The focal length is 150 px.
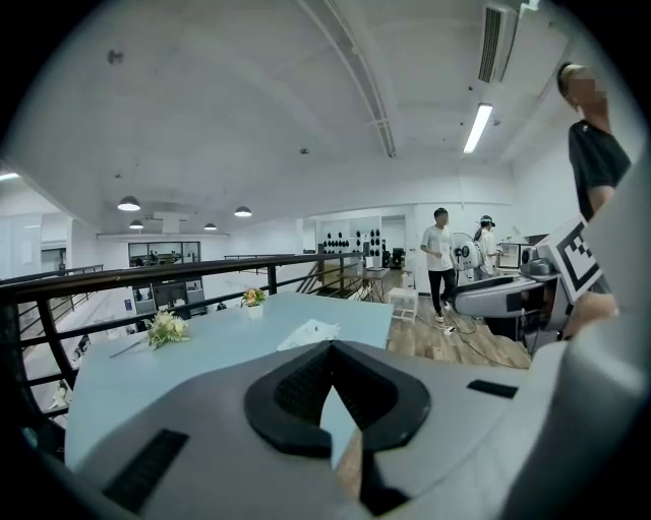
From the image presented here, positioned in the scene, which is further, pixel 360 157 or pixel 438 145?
pixel 360 157

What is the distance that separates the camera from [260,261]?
3.498 ft

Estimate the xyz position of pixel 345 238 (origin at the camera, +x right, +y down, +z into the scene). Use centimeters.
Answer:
(61.9, -89.7, 550.0)

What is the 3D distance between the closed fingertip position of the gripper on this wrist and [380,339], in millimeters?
458

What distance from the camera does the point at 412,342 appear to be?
1578 mm

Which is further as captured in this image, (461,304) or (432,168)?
(432,168)

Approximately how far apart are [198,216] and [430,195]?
7.629 meters

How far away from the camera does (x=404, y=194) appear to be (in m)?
3.119

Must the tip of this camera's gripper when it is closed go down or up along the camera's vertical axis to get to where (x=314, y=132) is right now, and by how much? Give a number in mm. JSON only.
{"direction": "up", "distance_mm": 2660}

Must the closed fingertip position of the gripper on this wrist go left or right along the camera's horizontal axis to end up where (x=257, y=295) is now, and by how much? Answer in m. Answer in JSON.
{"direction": "left", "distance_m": 0.324}

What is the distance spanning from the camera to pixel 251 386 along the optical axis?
0.162ft

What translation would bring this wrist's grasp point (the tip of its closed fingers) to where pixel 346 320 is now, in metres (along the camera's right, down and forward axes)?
(0.071, 0.198, 0.533)

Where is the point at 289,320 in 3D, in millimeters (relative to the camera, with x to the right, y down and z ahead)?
(-170, 253, 638)

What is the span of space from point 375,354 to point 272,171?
4760 mm

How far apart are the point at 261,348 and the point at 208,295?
7.822 metres

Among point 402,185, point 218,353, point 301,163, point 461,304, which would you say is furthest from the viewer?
point 301,163

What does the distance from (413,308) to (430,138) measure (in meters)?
3.393

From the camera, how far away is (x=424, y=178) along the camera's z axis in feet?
9.356

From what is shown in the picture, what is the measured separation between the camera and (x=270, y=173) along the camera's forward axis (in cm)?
380.3

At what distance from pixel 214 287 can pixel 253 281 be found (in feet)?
8.669

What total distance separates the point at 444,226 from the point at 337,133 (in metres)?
2.679

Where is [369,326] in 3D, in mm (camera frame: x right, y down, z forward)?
(166, 256, 578)

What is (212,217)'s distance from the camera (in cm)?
513.4

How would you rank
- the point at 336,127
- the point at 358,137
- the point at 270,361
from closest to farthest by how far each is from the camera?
the point at 270,361
the point at 336,127
the point at 358,137

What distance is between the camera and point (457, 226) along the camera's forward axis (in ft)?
8.876

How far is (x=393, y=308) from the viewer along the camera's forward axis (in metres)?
0.772
